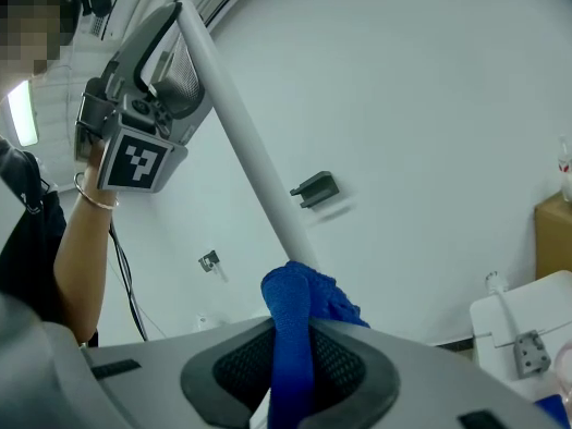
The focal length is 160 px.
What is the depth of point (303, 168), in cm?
72.0
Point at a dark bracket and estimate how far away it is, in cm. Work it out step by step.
Position in the image: (318, 191)
Edges: (302, 198), (334, 179)
Size in the image = √((334 − 302)² + (198 − 179)²) = 37 px
Actual size ≈ 15.7 cm
Depth = focal length × actual size / size in the image = 160 × 15.7 / 37 = 67.9 cm
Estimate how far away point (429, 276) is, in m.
0.577
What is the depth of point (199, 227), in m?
1.337
